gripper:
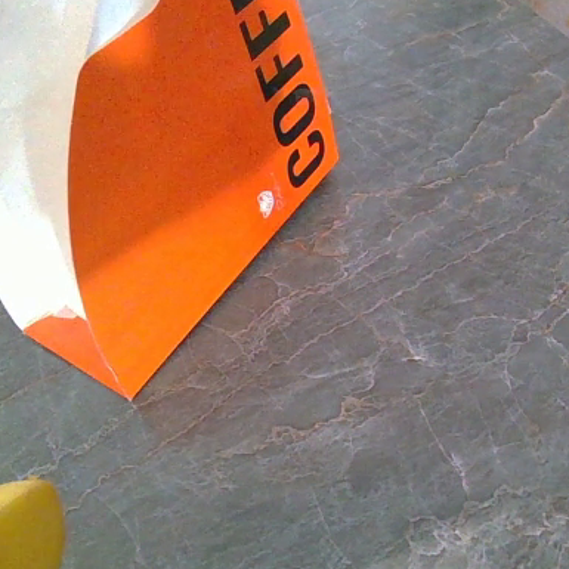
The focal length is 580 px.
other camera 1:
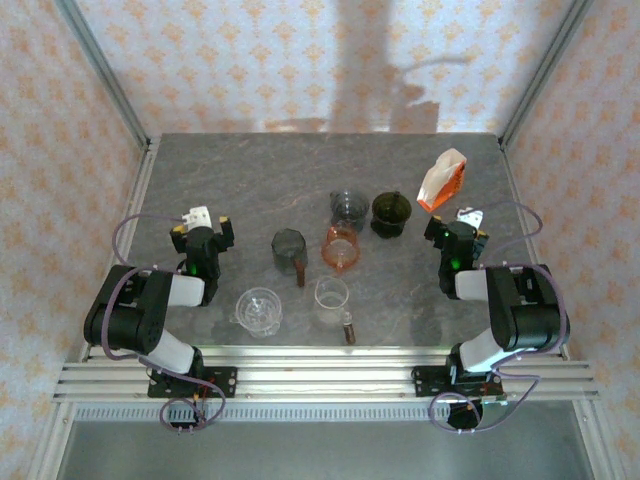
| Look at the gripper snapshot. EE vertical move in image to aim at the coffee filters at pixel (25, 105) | up |
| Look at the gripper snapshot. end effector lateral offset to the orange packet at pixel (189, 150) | 48mm to the left |
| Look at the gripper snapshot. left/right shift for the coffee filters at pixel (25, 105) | 79mm to the left |
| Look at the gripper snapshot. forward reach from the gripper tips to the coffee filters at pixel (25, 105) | 77mm |
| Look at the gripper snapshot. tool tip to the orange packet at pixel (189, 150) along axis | 107mm |
